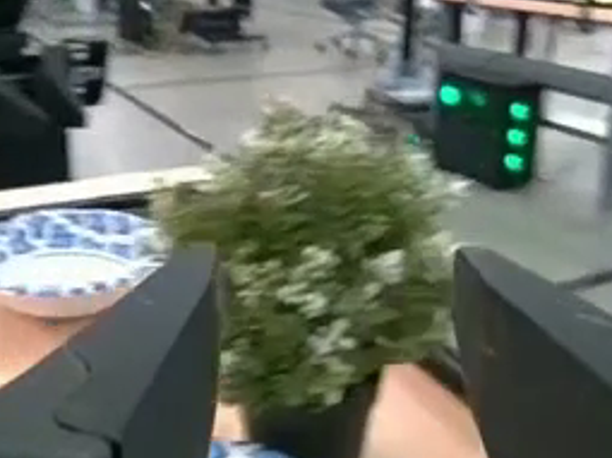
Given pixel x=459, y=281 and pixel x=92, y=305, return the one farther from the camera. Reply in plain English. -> Probably pixel x=92, y=305.
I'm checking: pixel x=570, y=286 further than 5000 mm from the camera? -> no
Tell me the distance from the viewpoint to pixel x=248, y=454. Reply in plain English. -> 436 mm or so.
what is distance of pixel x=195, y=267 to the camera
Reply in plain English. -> Roughly 97 mm.
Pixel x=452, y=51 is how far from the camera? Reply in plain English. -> Approximately 3716 mm.
